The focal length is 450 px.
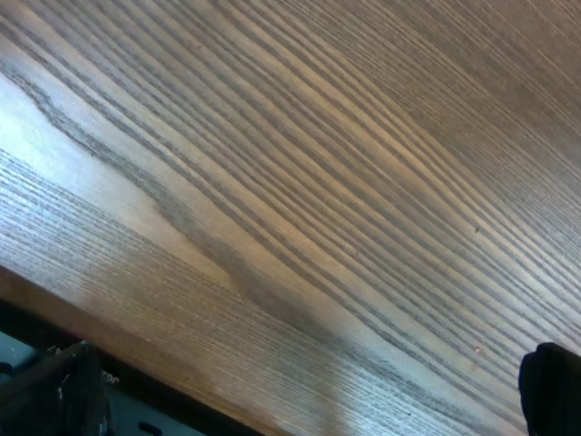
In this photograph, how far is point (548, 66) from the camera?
24.4 cm

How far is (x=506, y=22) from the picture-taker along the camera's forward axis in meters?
0.24

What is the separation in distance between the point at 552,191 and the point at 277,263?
0.18 metres

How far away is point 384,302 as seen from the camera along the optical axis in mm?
291

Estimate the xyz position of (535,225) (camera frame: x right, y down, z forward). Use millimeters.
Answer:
(157, 5, 275)

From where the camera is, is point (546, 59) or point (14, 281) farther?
point (14, 281)

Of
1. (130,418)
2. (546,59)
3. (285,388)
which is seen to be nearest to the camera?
(546,59)

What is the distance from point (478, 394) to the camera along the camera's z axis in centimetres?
31.6

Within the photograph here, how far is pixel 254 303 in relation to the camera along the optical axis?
0.949 feet

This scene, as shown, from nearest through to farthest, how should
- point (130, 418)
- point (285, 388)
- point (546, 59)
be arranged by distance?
point (546, 59) → point (130, 418) → point (285, 388)

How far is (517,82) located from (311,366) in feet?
0.73

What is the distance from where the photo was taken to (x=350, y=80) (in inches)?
9.67

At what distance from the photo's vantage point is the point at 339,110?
0.823ft

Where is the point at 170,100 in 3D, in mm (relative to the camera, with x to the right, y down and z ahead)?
(-66, -65, 249)

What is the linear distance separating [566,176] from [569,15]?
0.09 meters

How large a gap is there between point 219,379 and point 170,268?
87 mm

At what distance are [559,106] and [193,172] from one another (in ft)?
0.72

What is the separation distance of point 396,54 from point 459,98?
4.5cm

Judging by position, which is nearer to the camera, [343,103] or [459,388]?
[343,103]

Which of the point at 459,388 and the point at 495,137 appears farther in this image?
the point at 459,388

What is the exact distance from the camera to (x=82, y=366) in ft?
0.31

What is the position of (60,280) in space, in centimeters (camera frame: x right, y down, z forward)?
(-14.1, 3.8, 28.2)

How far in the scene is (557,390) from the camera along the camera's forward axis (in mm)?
85
